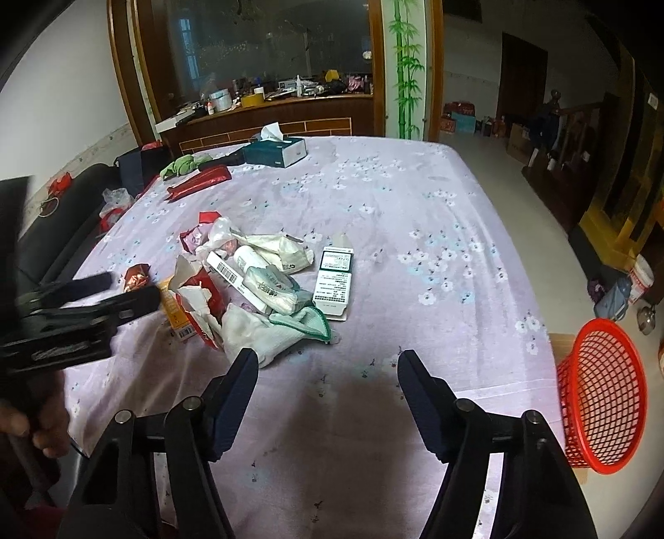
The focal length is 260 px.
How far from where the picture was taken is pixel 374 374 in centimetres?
22.7

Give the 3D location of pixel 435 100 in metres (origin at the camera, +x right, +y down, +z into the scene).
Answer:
(0.470, -0.808, 0.814)

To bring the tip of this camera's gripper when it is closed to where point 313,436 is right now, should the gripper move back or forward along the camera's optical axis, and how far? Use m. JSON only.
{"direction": "forward", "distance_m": 0.063}

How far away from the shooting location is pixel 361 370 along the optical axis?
9.10 inches

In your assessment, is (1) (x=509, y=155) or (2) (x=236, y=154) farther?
(1) (x=509, y=155)

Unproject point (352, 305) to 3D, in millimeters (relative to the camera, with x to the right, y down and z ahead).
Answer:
(29, 21, 283)

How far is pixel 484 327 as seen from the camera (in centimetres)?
24.1

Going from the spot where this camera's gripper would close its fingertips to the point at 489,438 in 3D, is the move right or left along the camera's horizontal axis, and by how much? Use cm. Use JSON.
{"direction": "right", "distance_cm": 4.9}

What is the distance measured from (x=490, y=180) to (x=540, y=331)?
8.246 feet

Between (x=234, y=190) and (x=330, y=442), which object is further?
(x=234, y=190)

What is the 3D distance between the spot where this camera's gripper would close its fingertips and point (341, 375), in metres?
0.112

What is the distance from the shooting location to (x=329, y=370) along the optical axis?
0.234 meters

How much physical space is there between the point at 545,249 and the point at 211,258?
6.785 ft

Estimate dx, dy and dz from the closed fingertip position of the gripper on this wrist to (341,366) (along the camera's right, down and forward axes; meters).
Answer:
(0.013, 0.041, 0.106)

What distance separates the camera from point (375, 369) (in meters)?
0.231

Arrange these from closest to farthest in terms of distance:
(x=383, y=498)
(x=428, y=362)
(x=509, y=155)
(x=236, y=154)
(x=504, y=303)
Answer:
(x=383, y=498) → (x=428, y=362) → (x=504, y=303) → (x=236, y=154) → (x=509, y=155)

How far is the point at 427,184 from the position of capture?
45.5 centimetres

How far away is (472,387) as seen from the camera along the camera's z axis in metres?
0.201

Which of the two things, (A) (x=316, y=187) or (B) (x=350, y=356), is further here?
(A) (x=316, y=187)

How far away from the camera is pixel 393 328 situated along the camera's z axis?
258mm

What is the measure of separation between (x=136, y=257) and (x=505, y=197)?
8.341ft

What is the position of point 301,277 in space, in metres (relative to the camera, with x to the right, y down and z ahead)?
(-0.032, -0.011, 0.316)

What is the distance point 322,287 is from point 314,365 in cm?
7.8

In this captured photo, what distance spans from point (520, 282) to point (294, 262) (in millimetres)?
298

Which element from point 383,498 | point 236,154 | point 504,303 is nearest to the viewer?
point 383,498

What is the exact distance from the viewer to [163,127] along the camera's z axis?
1.002 meters

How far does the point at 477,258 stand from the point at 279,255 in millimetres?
267
